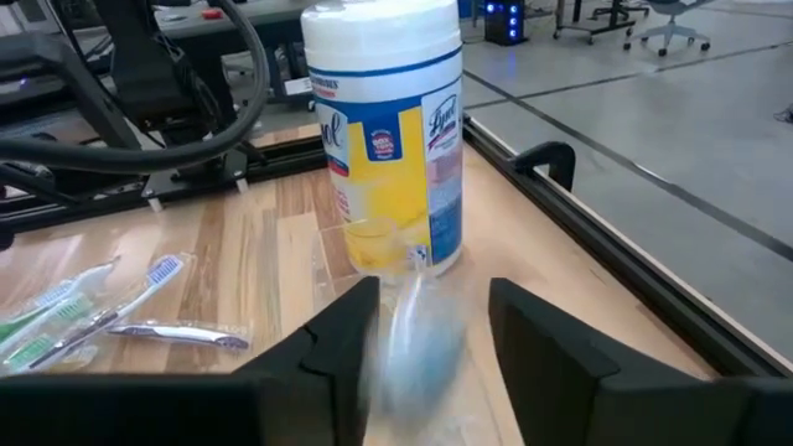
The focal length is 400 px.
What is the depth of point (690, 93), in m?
2.869
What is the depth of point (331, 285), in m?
0.357
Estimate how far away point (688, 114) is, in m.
2.589
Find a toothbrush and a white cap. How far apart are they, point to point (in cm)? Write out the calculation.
Toothbrush: at (175, 333), depth ≈ 31.5 cm
White cap: at (364, 35), depth ≈ 23.6 cm
Difference across the image ≈ 25.1 cm
Depth difference = 31.5 - 23.6 = 7.9 cm
Distance = sqrt(difference across the image^2 + depth difference^2) = sqrt(25.1^2 + 7.9^2) = 26.3 cm
